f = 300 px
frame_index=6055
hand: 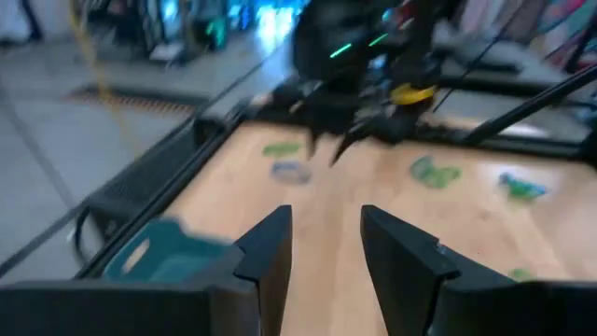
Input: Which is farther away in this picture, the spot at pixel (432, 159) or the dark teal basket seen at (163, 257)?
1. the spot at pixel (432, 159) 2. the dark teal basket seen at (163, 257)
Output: 1
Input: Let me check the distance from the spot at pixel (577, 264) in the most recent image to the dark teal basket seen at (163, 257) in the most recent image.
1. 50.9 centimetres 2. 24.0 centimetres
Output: 1
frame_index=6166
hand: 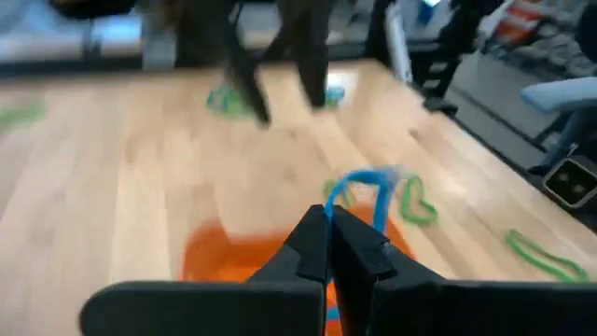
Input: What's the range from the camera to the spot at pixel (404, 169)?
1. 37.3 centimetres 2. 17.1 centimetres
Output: 1
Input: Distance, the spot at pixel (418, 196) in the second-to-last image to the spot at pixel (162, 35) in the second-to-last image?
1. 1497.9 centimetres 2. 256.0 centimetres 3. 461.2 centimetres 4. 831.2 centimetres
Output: 3
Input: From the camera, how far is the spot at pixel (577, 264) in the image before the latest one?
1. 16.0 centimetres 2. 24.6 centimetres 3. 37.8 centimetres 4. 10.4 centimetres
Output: 3
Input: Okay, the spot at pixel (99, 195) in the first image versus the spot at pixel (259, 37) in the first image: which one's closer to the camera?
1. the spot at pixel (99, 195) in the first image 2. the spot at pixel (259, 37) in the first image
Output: 1
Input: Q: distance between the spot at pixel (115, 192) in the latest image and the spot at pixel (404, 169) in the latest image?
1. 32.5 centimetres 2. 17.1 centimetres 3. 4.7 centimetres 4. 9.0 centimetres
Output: 1
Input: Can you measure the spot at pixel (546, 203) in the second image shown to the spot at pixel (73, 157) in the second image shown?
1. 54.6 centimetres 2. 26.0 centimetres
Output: 1
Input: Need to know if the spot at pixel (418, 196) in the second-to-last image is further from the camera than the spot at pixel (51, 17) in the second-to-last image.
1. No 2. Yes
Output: 1
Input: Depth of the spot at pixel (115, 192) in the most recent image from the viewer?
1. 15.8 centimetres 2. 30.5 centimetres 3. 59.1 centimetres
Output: 2
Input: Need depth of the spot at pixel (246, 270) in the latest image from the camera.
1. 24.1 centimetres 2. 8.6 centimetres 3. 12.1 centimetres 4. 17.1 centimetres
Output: 1
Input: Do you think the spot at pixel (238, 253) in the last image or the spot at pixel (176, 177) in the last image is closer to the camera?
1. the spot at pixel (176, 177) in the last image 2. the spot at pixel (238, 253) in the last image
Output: 2
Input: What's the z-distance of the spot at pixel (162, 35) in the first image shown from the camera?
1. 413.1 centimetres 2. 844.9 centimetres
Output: 1
